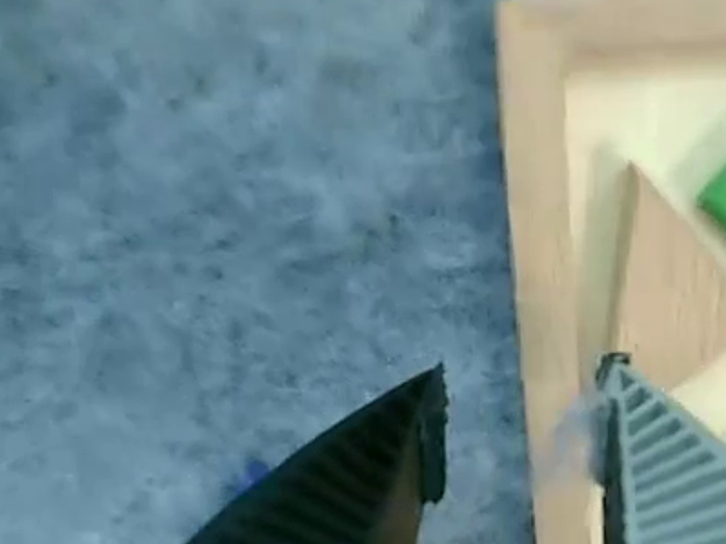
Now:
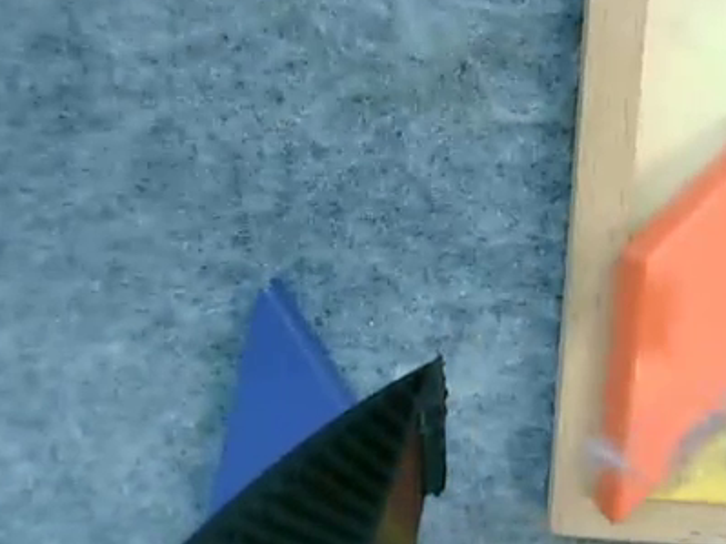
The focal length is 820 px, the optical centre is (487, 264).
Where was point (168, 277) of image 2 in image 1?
[136, 462]
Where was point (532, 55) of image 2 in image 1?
[459, 198]
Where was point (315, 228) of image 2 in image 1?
[272, 396]
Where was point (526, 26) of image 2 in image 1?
[449, 170]
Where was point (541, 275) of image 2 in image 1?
[502, 411]
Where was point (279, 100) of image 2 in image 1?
[218, 277]
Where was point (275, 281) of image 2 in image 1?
[240, 453]
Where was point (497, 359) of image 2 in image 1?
[474, 499]
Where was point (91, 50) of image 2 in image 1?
[33, 253]
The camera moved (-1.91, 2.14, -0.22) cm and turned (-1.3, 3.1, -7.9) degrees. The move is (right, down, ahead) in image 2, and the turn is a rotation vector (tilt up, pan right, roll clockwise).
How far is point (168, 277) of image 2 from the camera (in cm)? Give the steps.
In image 1: (136, 462)
Lens distortion: small
With the camera's turn undone = (136, 462) rotated by (1.3, -3.1, 7.9) degrees = (61, 393)
Shift in y = 393 - 277 = 116 px
Pixels from centre = 393 - 264 = 129 px
Depth = (focal length * move down - pixels from centre * move ahead) / shift = (820 * 2.14 - 129 * (-0.22)) / 116 = (1754.8 - (-28.38)) / 116 = 1783.18 / 116 = 15.4 cm
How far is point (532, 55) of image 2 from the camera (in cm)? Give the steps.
In image 1: (459, 198)
Lens distortion: small
With the camera's turn undone = (459, 198) rotated by (1.3, -3.1, 7.9) degrees = (425, 173)
Shift in y = 173 - 55 = 118 px
Pixels from centre = 173 - 264 = -91 px
Depth = (focal length * move down - pixels from centre * move ahead) / shift = (820 * 2.14 - (-91) * (-0.22)) / 118 = (1754.8 - 20.02) / 118 = 1734.78 / 118 = 14.7 cm
